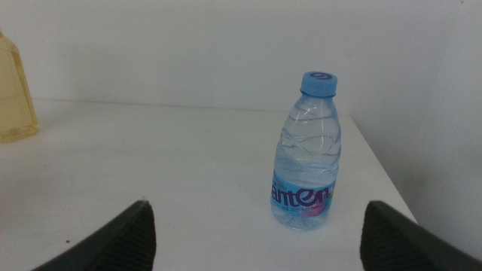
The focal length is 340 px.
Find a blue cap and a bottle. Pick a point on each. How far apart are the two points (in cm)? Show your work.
Blue cap: pixel (318, 83), depth: about 30.4 cm
Bottle: pixel (309, 147), depth: about 32.7 cm
Gap in the image plane: about 5.9 cm
Depth gap = 32.7 - 30.4 = 2.3 cm
Total distance = sqrt(gap in the image plane^2 + depth gap^2) = sqrt(5.9^2 + 2.3^2) = 6.3 cm
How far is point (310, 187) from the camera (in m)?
0.339
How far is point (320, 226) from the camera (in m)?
0.380
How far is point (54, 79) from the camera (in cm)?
64.2
